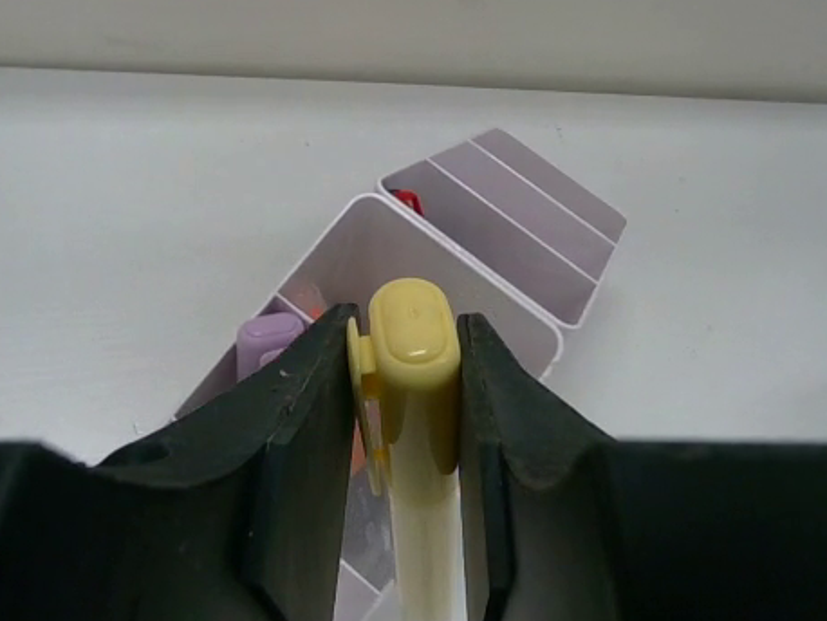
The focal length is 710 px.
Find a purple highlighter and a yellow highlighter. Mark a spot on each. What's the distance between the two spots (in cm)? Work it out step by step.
Purple highlighter: pixel (268, 333), depth ~ 24.1 cm
Yellow highlighter: pixel (405, 367), depth ~ 11.2 cm
Gap across the image ~ 5.3 cm
Depth gap = 24.1 - 11.2 = 12.9 cm
Distance = sqrt(gap across the image**2 + depth gap**2) = sqrt(5.3**2 + 12.9**2) = 13.9 cm
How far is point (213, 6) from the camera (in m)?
0.418
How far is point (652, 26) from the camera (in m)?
0.525
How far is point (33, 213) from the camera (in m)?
0.367
